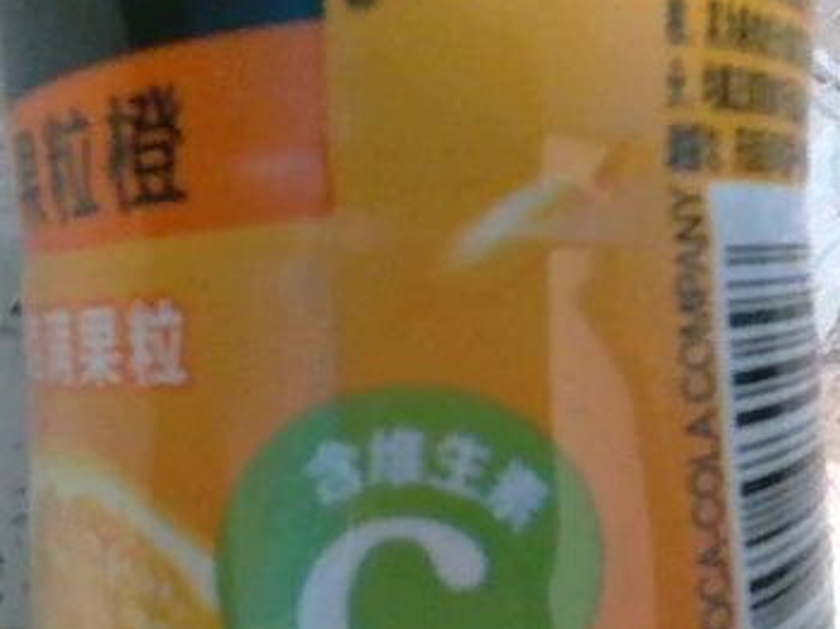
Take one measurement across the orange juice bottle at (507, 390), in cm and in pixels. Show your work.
True span: about 5.1 cm
Opposite edges: (35, 401), (817, 384)
Span in pixels = sqrt((817 - 35)^2 + (401 - 384)^2) = 782 px
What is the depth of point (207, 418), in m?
0.051
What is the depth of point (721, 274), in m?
0.055
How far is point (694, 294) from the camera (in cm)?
5.4
